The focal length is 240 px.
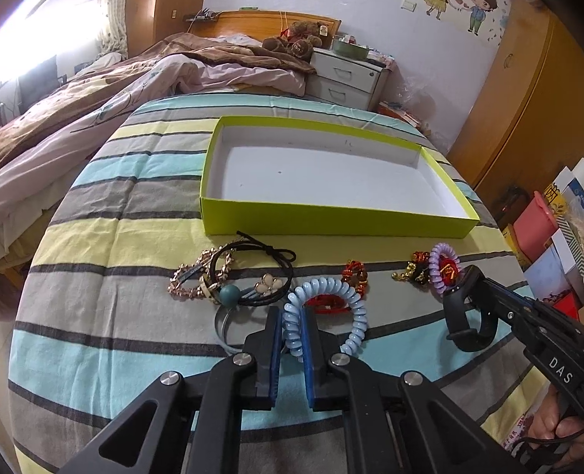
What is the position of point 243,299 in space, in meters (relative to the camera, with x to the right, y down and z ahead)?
(-0.028, 0.036, 0.132)

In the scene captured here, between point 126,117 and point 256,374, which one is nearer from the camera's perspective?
point 256,374

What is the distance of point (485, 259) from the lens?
0.215 metres

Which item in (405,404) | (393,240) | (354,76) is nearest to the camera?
(405,404)

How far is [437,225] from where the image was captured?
0.194 metres

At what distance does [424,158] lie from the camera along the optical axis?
0.955ft

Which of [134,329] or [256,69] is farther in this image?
[256,69]

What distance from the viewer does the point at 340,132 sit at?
0.273 metres

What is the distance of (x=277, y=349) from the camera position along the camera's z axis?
0.081 metres

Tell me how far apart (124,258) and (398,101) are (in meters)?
1.717

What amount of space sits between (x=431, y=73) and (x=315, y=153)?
1.591 meters

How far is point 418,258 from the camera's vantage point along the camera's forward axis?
0.182 metres

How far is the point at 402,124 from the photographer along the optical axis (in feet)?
1.443

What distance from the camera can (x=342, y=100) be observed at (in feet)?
3.796

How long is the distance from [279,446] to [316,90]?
1459mm

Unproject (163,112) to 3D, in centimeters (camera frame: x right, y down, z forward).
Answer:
(-20.8, -20.7, 30.5)

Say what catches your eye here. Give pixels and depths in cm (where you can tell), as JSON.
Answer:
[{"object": "pale blue coil band", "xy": [326, 314]}, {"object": "striped bedspread", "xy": [103, 329], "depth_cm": 10.4}]

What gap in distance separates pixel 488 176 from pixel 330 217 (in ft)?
3.235
